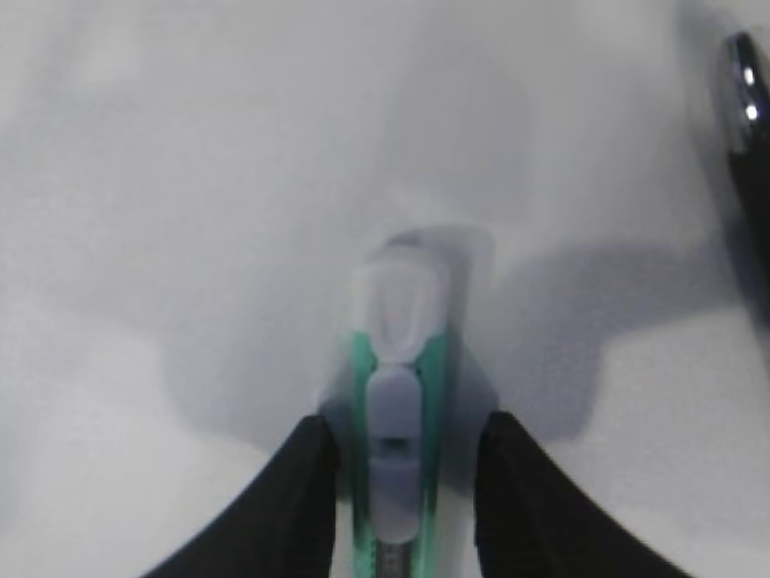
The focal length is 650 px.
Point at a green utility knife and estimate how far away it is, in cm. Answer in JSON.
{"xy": [403, 281], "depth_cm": 10.4}
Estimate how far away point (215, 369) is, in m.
0.118
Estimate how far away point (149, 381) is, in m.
0.119
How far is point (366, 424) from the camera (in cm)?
10.7
